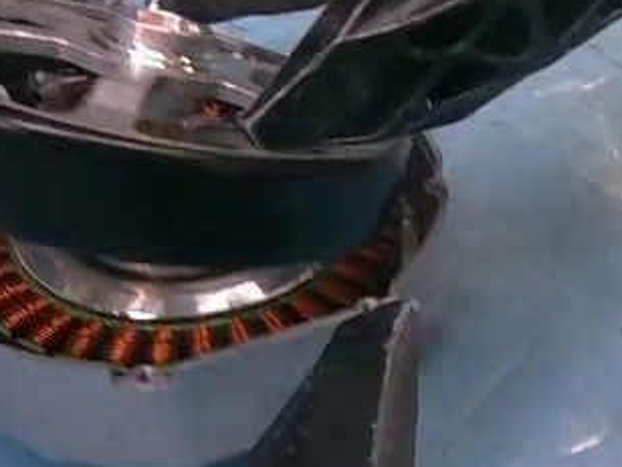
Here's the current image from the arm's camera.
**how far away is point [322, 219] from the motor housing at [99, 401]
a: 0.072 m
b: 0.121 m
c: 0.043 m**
c

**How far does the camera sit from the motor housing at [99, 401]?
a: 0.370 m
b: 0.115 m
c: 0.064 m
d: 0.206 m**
b

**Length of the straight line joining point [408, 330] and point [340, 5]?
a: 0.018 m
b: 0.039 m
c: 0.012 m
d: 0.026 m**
b

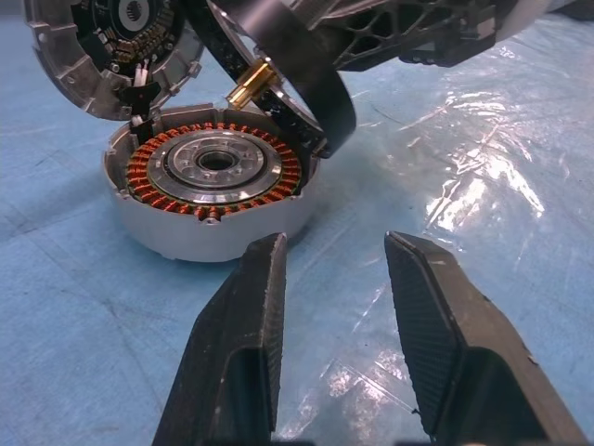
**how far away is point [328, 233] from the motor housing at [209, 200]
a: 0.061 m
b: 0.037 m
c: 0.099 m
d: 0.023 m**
a

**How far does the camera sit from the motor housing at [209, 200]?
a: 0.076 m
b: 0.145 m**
b

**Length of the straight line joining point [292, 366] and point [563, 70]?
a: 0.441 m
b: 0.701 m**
a

